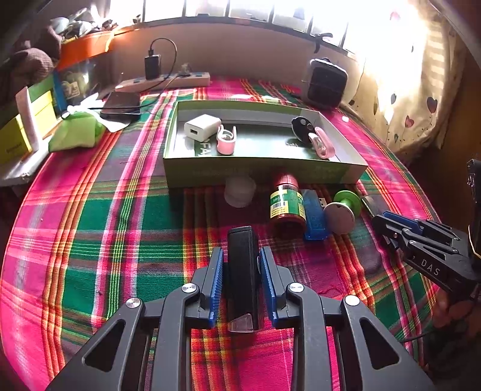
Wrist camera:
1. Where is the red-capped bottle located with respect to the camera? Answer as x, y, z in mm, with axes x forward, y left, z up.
(132, -35, -8)
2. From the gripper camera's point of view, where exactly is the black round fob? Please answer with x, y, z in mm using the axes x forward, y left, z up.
(252, -96, 117)
